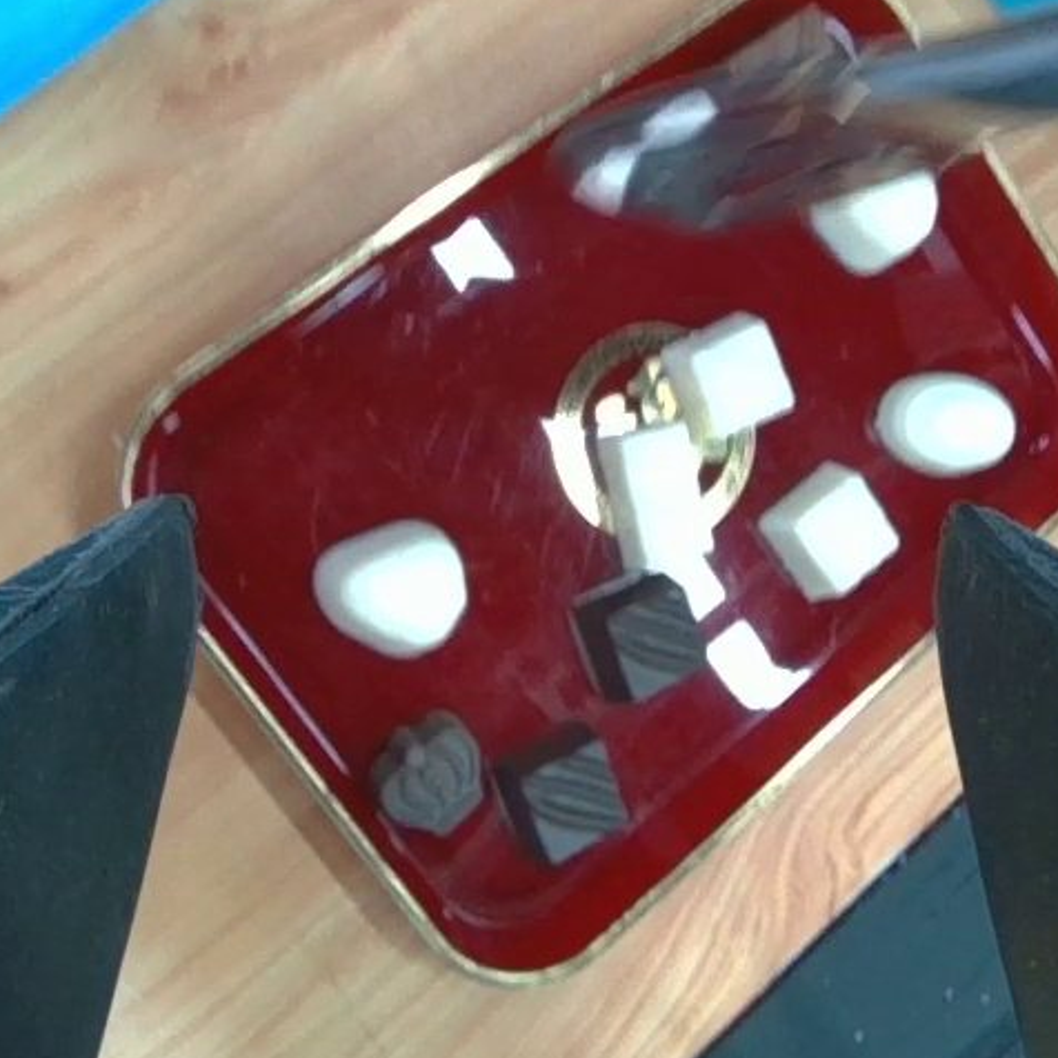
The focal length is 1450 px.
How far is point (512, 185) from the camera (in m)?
0.36
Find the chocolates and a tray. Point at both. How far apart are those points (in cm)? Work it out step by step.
Chocolates: pixel (827, 532), depth ≈ 37.0 cm
Tray: pixel (301, 432), depth ≈ 34.0 cm
Gap in the image plane ≈ 13.2 cm
Depth gap = 37.0 - 34.0 = 3.0 cm
Distance = √(gap in the image plane² + depth gap²) = √(13.2² + 3.0²) = 13.5 cm
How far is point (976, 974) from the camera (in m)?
0.40
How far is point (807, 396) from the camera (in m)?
0.39
